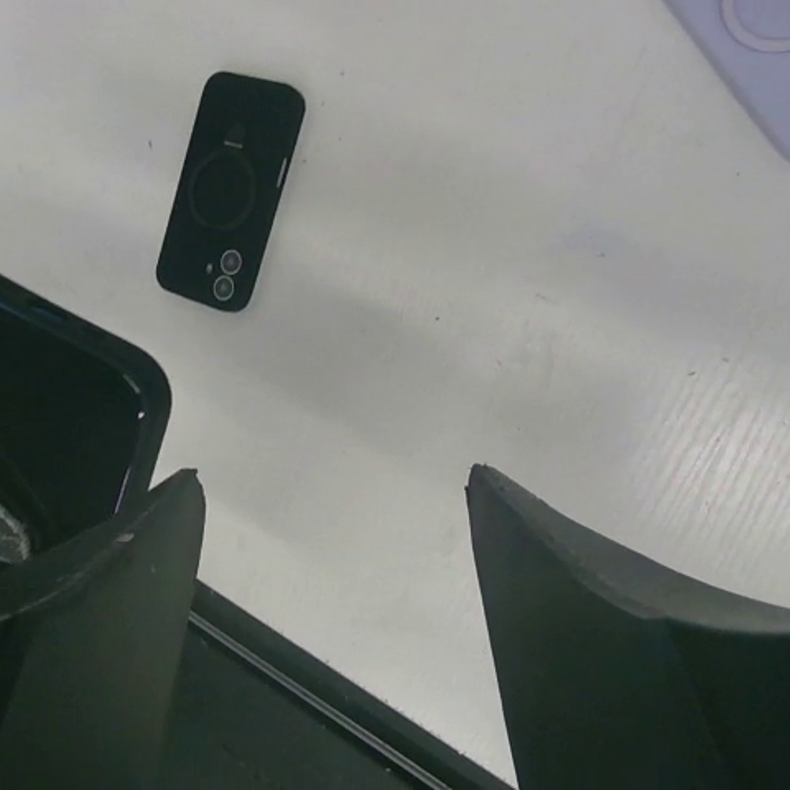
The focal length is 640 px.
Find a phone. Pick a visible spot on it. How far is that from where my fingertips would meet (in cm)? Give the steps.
Where the fingertips would meet: pixel (335, 479), depth ≈ 14.9 cm
Phone: pixel (249, 119), depth ≈ 41.3 cm
Forward = object depth − fingertip depth = 41.3 − 14.9 = 26.4 cm
Right of the fingertips ≈ -5.8 cm
Down from the fingertips ≈ -20.1 cm
Straight-line distance = √(forward² + right² + down²) = √(26.4² + (-5.8)² + (-20.1)²) = 33.7 cm
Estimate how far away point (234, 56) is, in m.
0.425
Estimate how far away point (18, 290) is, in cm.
16.8
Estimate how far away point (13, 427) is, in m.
0.178
